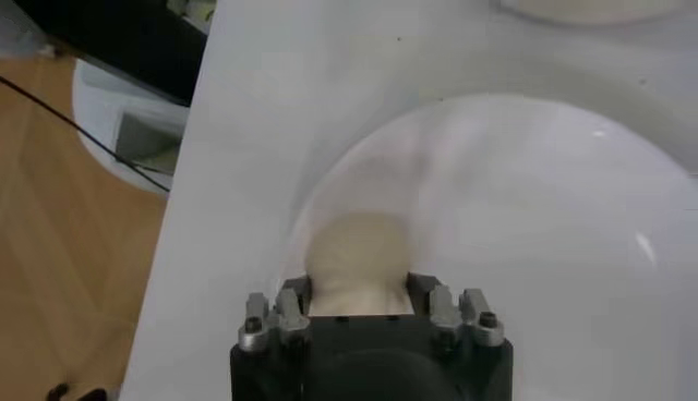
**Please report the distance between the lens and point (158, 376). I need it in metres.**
It's roughly 0.277m from the lens.

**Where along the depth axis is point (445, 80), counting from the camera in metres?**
Approximately 0.284m.

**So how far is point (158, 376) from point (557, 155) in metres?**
My estimate is 0.343m.

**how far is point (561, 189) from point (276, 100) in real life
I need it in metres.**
It comes to 0.229m.

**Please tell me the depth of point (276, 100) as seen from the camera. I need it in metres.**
Roughly 0.293m from the viewpoint.

